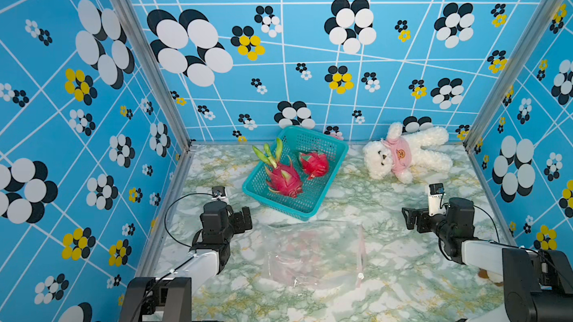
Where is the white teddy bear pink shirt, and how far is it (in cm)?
(401, 151), 107.8 cm
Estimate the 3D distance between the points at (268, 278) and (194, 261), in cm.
28.4
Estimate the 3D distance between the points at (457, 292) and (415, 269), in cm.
12.5
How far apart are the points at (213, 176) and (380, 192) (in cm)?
62.8
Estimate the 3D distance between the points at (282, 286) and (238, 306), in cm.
13.3
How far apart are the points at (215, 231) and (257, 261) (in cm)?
25.5
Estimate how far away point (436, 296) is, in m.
0.85
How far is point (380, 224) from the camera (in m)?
0.99
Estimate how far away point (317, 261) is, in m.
0.91
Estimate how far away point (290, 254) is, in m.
0.93
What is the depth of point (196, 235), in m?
0.71
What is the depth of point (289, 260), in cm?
91.0
